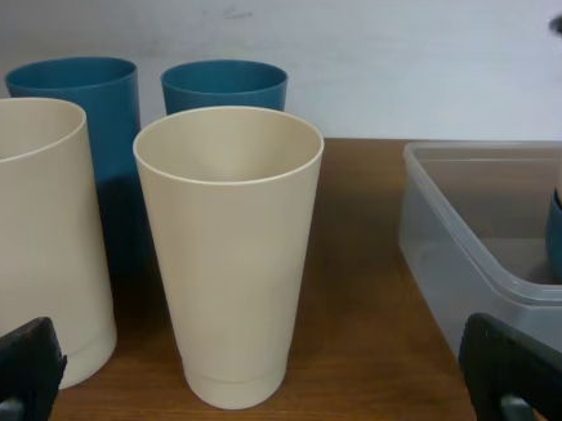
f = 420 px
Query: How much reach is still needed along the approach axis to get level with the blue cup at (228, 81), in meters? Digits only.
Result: 0.266
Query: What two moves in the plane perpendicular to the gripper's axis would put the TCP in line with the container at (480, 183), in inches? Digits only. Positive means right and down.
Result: (7.8, 3.6)
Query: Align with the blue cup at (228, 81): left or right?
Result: left
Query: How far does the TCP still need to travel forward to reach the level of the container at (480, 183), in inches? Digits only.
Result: 11.0
